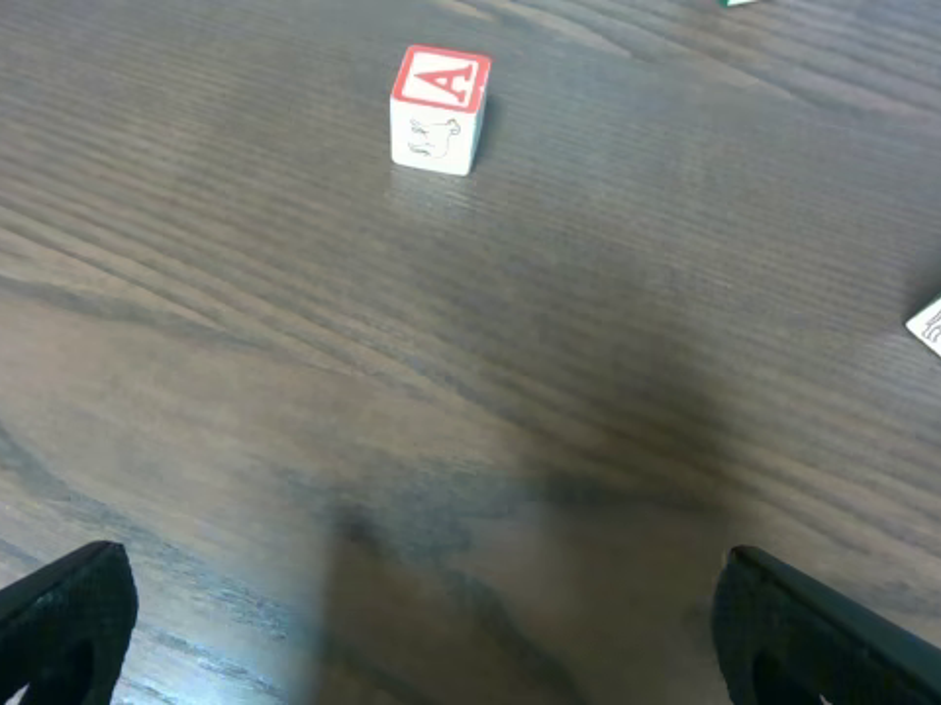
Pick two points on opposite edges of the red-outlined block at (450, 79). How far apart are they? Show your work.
Actual size ~ 3.0 cm
Opposite edges: (400, 71), (485, 86)
Apparent size = sqrt((485 - 400)**2 + (86 - 71)**2) = 86 px
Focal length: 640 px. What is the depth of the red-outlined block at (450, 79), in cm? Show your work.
Depth = focal length * actual size / apparent size = 640 * 3.0 / 86 = 22.3 cm
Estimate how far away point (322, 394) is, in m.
0.20
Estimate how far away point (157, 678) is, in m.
0.16
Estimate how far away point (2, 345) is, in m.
0.20
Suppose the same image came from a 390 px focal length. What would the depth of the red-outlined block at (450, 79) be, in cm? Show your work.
Depth = focal length * actual size / apparent size = 390 * 3.0 / 86 = 13.6 cm
